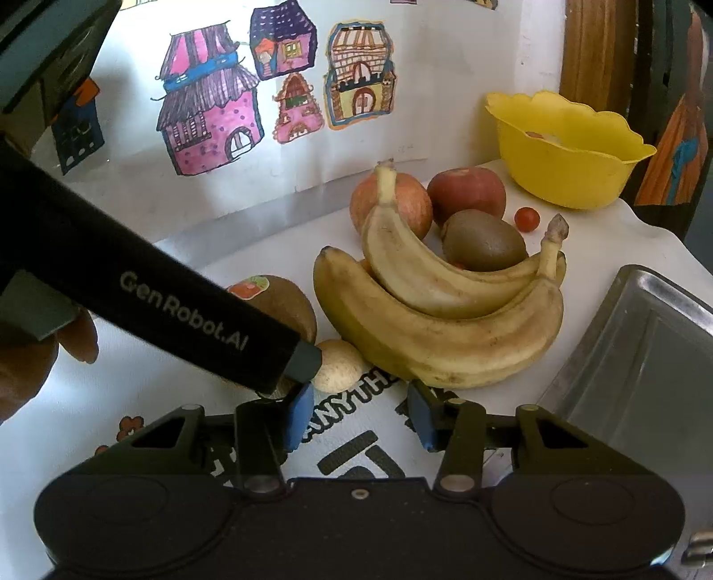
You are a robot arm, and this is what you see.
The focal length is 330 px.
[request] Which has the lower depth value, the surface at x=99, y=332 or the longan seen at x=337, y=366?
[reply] the longan seen at x=337, y=366
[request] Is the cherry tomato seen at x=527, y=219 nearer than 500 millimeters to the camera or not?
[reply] yes
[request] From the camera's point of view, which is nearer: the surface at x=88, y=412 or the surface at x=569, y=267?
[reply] the surface at x=88, y=412
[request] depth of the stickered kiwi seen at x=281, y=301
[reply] 159 millimeters
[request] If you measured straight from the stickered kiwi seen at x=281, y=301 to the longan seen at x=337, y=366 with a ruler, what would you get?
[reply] 42 millimeters
